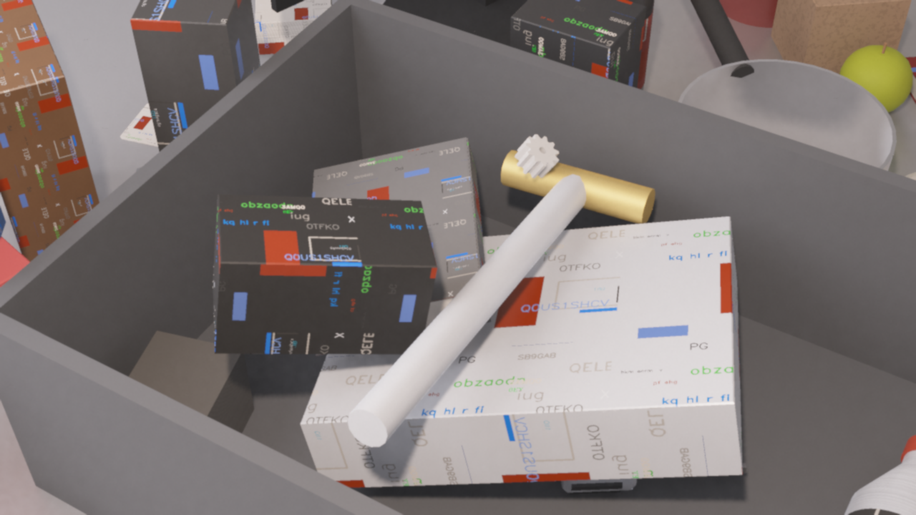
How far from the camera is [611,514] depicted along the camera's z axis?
83.9 cm

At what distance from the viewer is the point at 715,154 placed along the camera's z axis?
2.895 ft

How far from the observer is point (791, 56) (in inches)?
46.65

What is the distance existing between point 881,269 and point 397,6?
0.59m

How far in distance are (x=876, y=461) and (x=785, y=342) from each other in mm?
118

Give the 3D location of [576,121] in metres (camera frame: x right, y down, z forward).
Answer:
(0.087, -0.100, 0.931)

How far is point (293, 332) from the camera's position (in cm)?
75.7

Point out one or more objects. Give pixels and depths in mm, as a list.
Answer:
- hammer (493, 286): 787 mm

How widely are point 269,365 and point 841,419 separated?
41.5 centimetres

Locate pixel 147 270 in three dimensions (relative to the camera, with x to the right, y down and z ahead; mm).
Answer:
(-213, 9, 865)

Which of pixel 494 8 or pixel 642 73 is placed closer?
pixel 642 73

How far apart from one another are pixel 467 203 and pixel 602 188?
0.10m

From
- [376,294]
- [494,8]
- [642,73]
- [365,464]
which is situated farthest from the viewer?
[494,8]

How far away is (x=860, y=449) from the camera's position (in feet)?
2.87

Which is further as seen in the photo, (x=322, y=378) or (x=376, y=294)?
(x=322, y=378)

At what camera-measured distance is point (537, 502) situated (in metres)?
0.85

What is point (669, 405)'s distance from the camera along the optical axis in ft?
2.40

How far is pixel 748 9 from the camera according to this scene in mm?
1240
